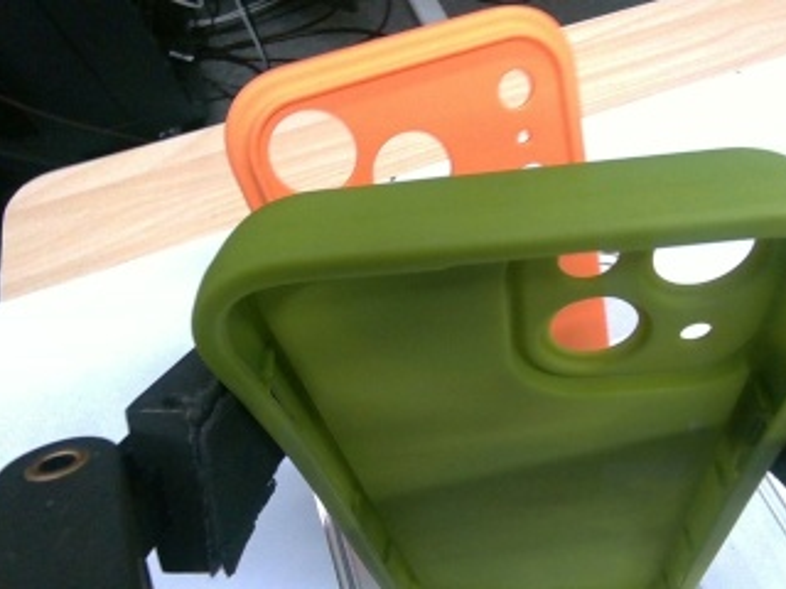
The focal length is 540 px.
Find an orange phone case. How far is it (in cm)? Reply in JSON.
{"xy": [440, 111], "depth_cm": 10.9}
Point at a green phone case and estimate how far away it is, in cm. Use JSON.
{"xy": [526, 406], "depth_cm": 8.0}
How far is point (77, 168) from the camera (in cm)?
30.9
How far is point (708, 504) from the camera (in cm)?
9.3
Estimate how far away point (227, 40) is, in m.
1.43
